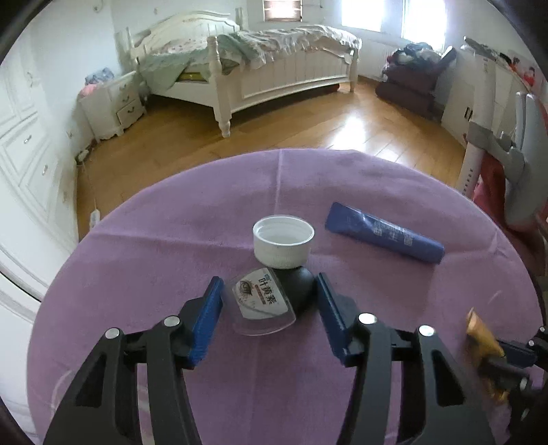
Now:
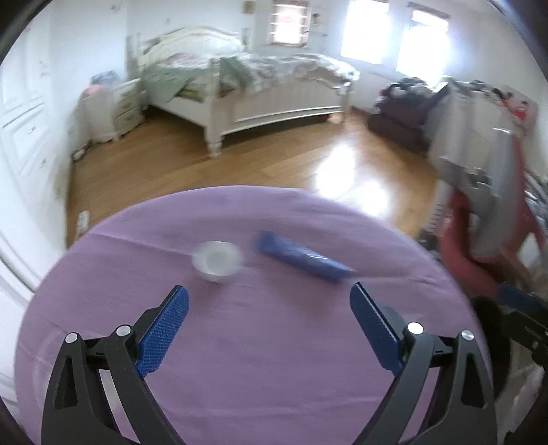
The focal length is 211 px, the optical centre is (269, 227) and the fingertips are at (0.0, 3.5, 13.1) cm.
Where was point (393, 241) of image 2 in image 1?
[469, 209]
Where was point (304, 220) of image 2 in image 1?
[375, 187]
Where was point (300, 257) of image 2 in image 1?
[387, 233]
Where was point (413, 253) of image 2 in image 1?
[488, 222]
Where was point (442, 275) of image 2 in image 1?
[510, 246]
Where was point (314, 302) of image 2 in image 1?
[411, 291]
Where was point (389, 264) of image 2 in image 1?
[471, 235]
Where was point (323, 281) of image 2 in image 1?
[418, 264]
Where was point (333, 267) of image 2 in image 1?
[429, 244]
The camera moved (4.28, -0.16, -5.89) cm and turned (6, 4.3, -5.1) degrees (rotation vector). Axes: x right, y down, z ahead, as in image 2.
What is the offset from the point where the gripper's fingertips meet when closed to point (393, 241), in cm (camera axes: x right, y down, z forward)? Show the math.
Match in image 1: (469, 209)
Lens distortion: too large to triangulate
Depth ≈ 21.4 cm
Right of the camera ≈ 14.3 cm
Down from the camera ≈ 1.5 cm
From the fingertips = (right, down, depth) − fingertips = (14.3, 1.5, 21.4) − (0.0, 3.5, 13.1) = (14.3, -2.0, 8.3) cm
Is that point where the fingertips would close? no
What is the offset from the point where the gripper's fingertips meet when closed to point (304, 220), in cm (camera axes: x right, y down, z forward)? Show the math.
Match in image 1: (375, 187)
Lens distortion: too large to triangulate
Depth ≈ 22.5 cm
Right of the camera = (x − centre x) × depth ÷ focal length = (304 − 269) × 22.5 ÷ 211 = 3.7 cm
Down from the camera = (y − centre y) × depth ÷ focal length = (220 − 227) × 22.5 ÷ 211 = -0.7 cm
From the fingertips = (right, down, depth) − fingertips = (3.7, -0.7, 22.5) − (0.0, 3.5, 13.1) = (3.7, -4.2, 9.4) cm
Is that point where the fingertips would close? no
